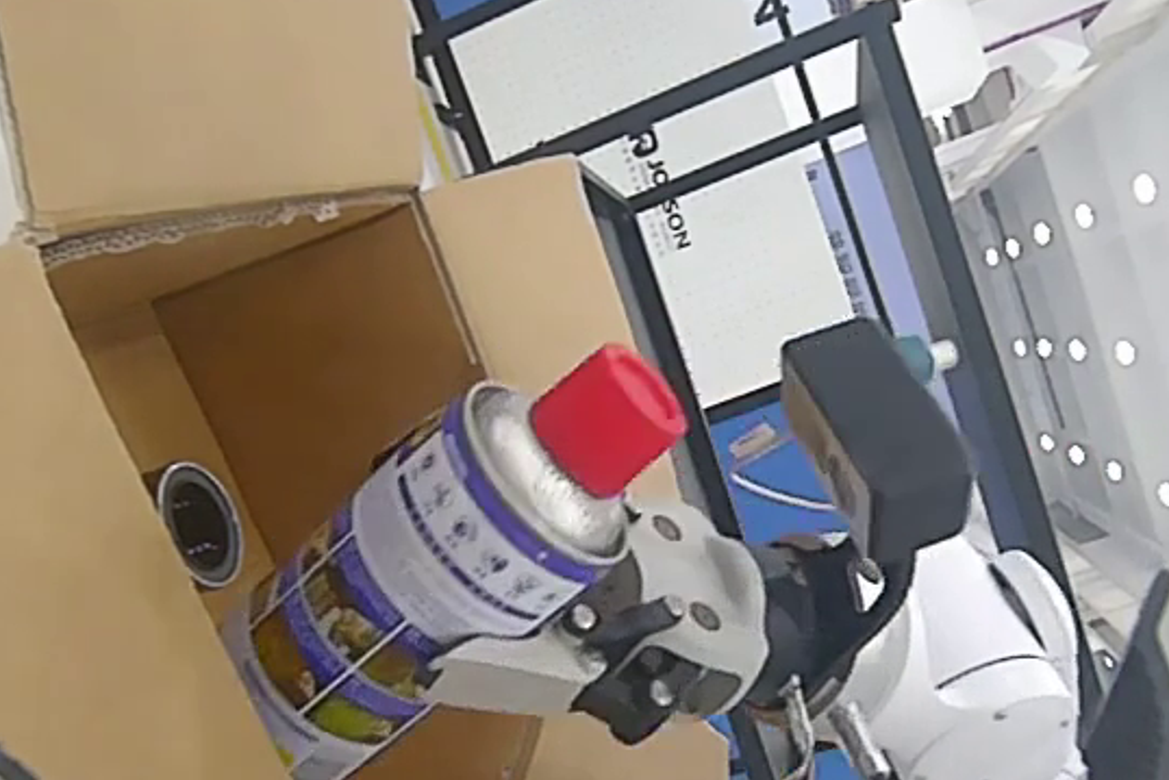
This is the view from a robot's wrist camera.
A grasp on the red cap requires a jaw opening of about 4 centimetres.
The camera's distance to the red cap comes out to 27 centimetres.
